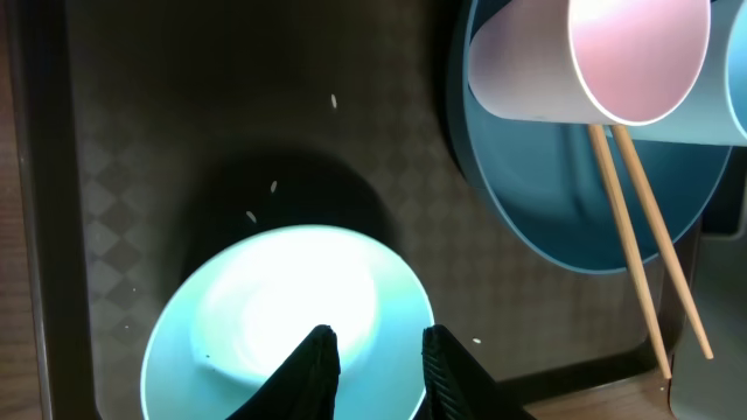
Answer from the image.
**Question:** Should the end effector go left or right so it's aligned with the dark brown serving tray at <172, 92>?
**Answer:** Left.

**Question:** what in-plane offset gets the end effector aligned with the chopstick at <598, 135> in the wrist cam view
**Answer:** Approximately 0.123 m right and 0.018 m up.

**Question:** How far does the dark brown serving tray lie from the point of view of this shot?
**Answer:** 0.166 m, roughly.

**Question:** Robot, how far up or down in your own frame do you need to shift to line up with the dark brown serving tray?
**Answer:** Target offset 0.046 m up.

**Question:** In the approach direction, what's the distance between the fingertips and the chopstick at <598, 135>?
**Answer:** I'd say 0.134 m.

